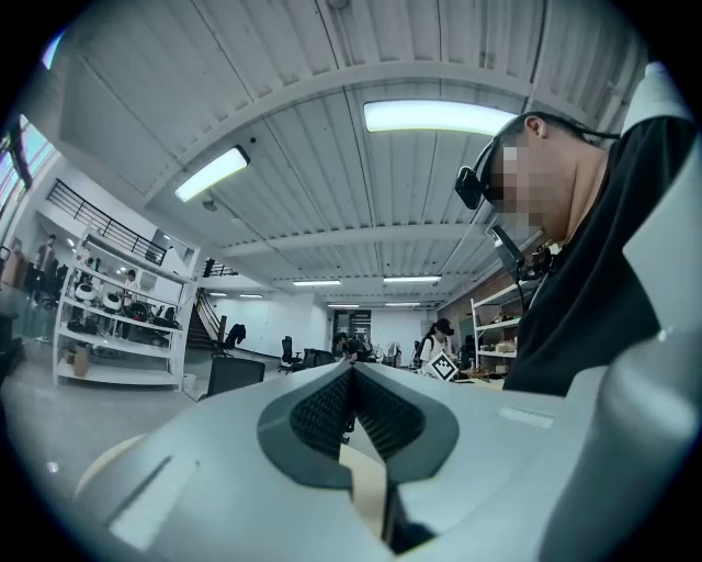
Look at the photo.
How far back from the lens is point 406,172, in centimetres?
Looks like 153.5 centimetres.
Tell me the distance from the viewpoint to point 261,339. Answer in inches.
That's 186.9 inches.
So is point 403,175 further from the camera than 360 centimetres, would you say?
no
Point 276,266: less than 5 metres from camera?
yes
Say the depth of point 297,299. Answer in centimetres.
Approximately 488.2 centimetres.
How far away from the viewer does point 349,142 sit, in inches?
I'd say 49.8 inches.
